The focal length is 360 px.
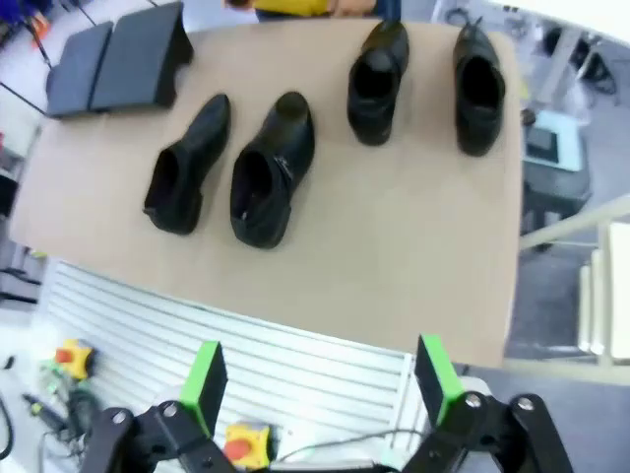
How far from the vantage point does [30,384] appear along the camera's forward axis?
0.666 metres

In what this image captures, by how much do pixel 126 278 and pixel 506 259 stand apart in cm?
64.3

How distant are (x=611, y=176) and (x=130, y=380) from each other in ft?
6.402

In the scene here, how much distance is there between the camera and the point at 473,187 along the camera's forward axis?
0.495 metres

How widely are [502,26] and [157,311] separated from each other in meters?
1.910

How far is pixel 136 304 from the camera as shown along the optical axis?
0.745 metres

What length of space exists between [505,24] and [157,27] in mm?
1644

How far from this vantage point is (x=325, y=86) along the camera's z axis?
0.594m

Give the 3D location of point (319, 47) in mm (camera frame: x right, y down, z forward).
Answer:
(8, -377, 619)

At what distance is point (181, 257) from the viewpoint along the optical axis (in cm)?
58.2

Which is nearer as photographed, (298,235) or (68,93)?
(298,235)

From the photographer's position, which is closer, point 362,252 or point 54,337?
point 362,252

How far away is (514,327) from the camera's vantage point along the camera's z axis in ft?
3.951

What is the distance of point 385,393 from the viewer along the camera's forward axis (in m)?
0.581

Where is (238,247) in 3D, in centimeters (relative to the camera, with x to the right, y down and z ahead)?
(-12.2, 0.7, 56.1)

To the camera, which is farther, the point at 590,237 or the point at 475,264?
the point at 590,237

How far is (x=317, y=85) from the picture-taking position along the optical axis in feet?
1.963
